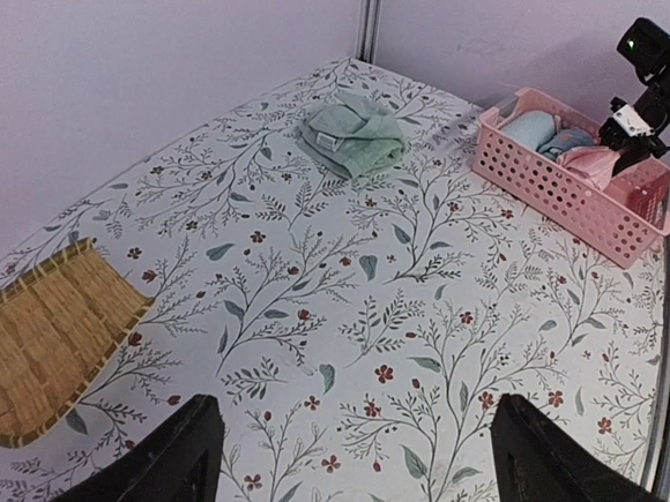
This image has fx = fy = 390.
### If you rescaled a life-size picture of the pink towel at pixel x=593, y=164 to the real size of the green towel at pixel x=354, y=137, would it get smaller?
No.

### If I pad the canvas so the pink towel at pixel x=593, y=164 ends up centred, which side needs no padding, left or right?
Left.

